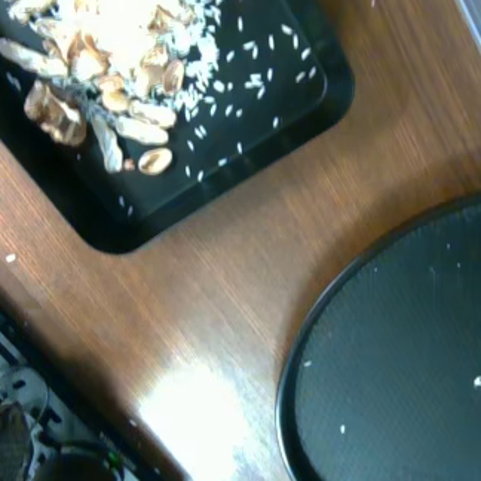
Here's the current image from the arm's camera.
Which way is the black rectangular tray @ (120, 208) from the fingertips, left or right, and how far?
[a] left 10.2 cm
[b] right 10.2 cm
a
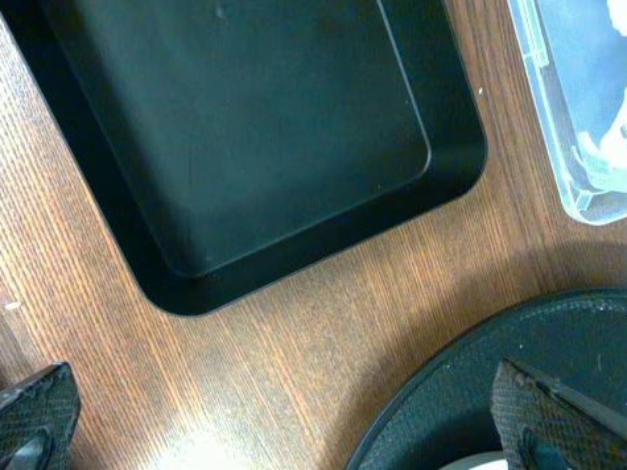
Which way is the black rectangular tray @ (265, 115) from the fingertips, left or right, and how far, in cm?
Left 1.3 cm
